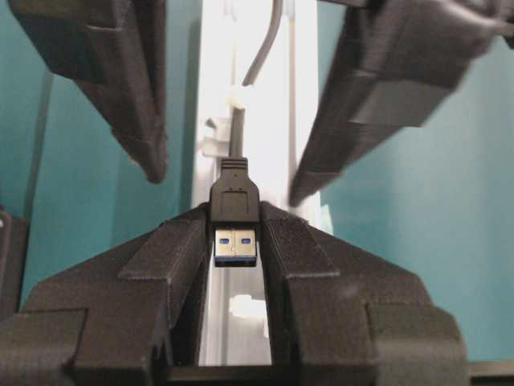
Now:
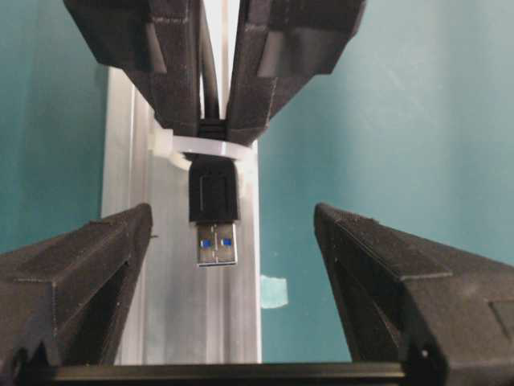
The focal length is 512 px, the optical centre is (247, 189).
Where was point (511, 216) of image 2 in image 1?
out of view
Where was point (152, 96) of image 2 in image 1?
moved
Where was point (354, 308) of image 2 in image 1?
on the gripper
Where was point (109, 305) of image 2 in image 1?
on the gripper
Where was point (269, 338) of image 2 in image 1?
out of view
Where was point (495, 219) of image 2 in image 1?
out of view
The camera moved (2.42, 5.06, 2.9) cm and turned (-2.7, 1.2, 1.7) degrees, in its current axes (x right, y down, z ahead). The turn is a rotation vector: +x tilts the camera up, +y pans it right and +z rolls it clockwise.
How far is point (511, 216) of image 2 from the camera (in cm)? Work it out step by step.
Same point in image 1: out of view, so can't triangulate
Depth by eye ≈ 22.1 cm
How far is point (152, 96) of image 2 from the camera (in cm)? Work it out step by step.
Same point in image 1: it moved, so can't triangulate
Depth by eye ≈ 12.9 cm
